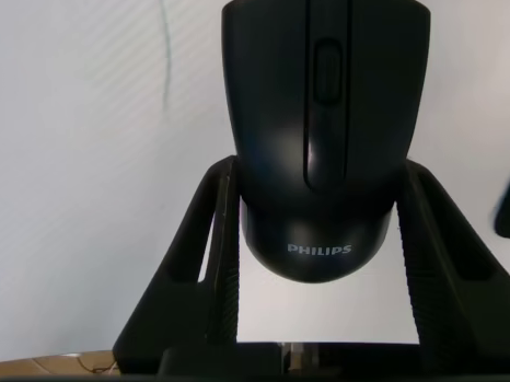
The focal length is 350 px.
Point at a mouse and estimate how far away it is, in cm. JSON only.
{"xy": [324, 46], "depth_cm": 8.8}
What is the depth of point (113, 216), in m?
0.21
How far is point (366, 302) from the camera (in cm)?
26.4
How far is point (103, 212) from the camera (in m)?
0.21
